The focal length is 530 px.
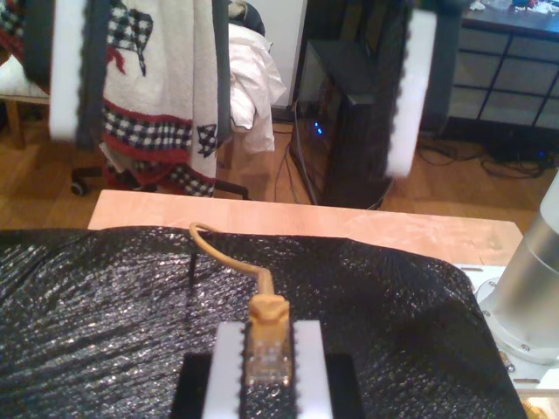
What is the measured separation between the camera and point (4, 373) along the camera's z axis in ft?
1.387

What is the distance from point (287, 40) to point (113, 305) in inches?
72.63

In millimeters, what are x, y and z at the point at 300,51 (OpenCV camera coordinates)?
(82, -655, 2155)

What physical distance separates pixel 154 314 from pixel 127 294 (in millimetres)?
34

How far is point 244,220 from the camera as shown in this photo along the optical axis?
739 mm

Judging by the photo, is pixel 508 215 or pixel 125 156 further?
pixel 508 215

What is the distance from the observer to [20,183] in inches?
78.86

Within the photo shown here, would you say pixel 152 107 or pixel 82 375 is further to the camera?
pixel 152 107

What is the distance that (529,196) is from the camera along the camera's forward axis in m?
2.452

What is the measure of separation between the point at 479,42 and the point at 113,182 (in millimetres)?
1729

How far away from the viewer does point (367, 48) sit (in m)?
2.007

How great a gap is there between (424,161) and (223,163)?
3.300ft

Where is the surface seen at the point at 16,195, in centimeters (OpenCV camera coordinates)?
(-95.9, -6.4, 194.9)

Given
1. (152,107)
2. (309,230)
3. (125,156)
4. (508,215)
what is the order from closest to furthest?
1. (309,230)
2. (152,107)
3. (125,156)
4. (508,215)

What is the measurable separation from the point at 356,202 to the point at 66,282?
1.577 m

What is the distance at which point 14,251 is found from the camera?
0.518 m

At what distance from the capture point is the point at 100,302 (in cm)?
48.4

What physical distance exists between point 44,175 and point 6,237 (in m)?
1.659

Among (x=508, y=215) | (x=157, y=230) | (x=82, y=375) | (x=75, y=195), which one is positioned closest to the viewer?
(x=82, y=375)

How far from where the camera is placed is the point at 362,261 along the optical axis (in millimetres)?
585

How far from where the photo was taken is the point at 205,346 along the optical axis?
1.530 feet

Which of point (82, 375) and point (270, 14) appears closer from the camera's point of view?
point (82, 375)

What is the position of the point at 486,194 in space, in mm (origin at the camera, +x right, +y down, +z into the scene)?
(928, -87, 2422)
